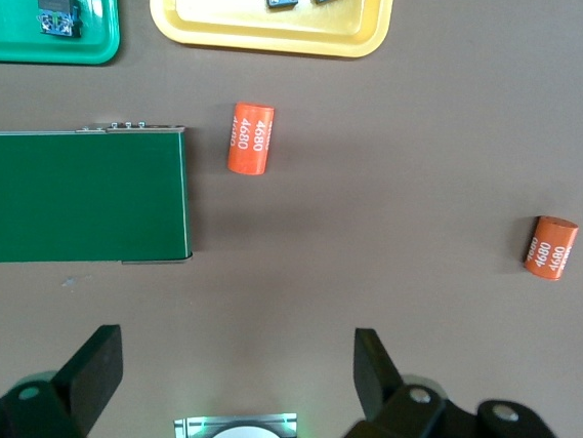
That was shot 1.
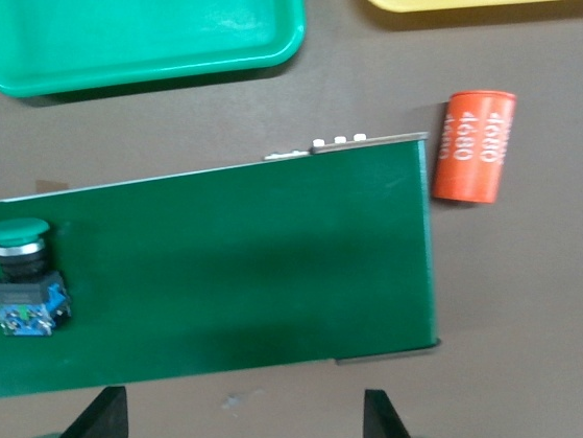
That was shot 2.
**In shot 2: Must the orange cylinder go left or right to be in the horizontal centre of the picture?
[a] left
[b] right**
[a] left

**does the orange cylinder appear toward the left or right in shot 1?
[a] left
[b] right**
[b] right

